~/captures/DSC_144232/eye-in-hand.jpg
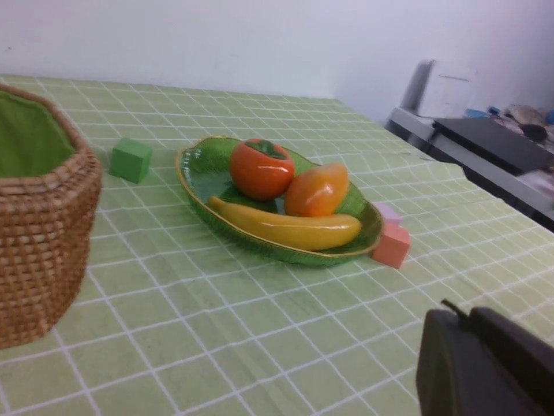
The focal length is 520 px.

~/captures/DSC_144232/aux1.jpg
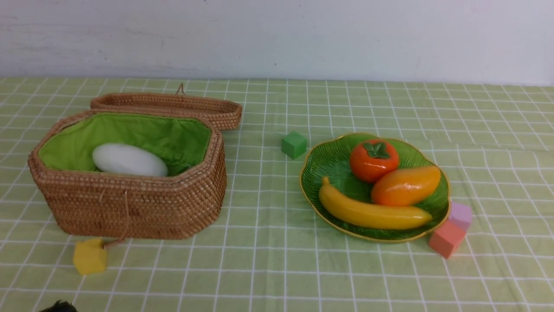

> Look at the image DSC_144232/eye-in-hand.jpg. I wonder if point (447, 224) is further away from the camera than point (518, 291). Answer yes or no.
yes
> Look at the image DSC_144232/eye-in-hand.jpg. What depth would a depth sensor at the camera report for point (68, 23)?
68.3 cm
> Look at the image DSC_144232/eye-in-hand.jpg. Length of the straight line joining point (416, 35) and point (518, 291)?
71.9 cm
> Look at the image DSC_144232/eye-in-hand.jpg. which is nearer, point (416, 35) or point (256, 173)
point (256, 173)
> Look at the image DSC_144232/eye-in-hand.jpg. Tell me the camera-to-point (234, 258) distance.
48.5 cm
